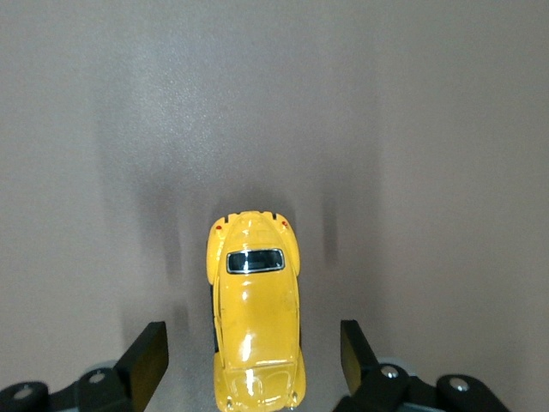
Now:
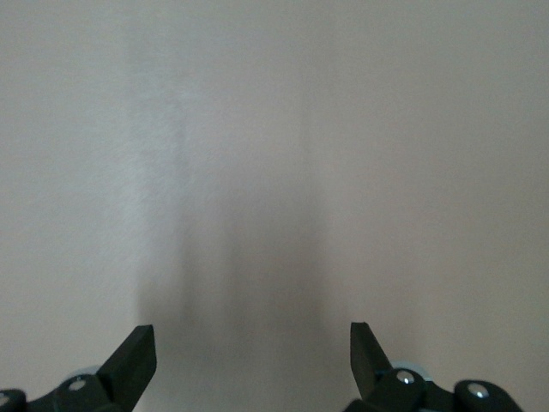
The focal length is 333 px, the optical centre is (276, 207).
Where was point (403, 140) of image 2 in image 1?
out of view
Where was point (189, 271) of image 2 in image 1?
[145, 13]
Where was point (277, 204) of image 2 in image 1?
out of view
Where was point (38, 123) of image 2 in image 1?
out of view
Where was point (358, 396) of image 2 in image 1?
on the gripper
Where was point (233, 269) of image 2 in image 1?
[211, 13]
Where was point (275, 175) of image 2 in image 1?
out of view
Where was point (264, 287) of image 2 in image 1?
[258, 43]
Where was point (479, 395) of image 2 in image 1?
on the gripper
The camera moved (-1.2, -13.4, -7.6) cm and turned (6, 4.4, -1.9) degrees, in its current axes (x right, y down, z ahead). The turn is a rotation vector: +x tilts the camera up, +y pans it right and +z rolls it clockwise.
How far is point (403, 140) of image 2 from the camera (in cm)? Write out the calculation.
Match in image 1: out of view, so can't triangulate
Estimated depth ≈ 28.9 cm
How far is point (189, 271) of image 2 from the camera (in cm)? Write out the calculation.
Match in image 1: (145, 13)
Lens distortion: small
Without the rotation = (145, 13) rotated by (-6, -4.4, 1.9) degrees = (129, 47)
Parallax in y = 47 - 271 = -224 px
Pixels from centre = 47 - 207 = -160 px
Depth = (focal length × move down - pixels from centre × move ahead) / parallax = (333 × (-13.4) - (-160) × (-7.6)) / (-224) = (-4462.2 - 1216) / (-224) = -5678.2 / (-224) = 25.3 cm
